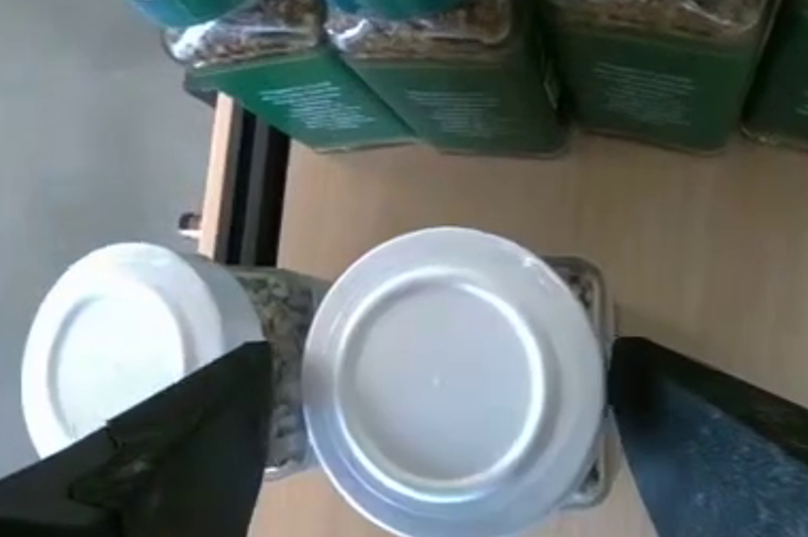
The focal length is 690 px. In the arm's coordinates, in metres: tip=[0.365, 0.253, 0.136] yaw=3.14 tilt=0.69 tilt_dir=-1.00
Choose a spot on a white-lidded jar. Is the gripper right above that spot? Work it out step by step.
White-lidded jar: at (448, 382)
Spot straight below the gripper: (447, 369)
Offset right in the image ≈ 0.005 m
Offset up in the image ≈ -0.002 m
Image right, in the arm's axes = (cos(yaw), sin(yaw)) = (cos(3.14), sin(3.14)) = (-1.000, 0.002)
Image up, in the arm's axes = (-sin(yaw), cos(yaw)) = (-0.002, -1.000)
Move = offset right × image right + offset up × image up = 0.005 × (-1.000, 0.002) + (-0.002) × (-0.002, -1.000) = (-0.005, 0.002) m
New position = tip + move = (0.365, 0.253) + (-0.005, 0.002) = (0.360, 0.255) m
Length of the move = √((-0.005)² + 0.002²) = 0.005 m
Lined up (within 0.02 m)? 0.005 < 0.02, so yes
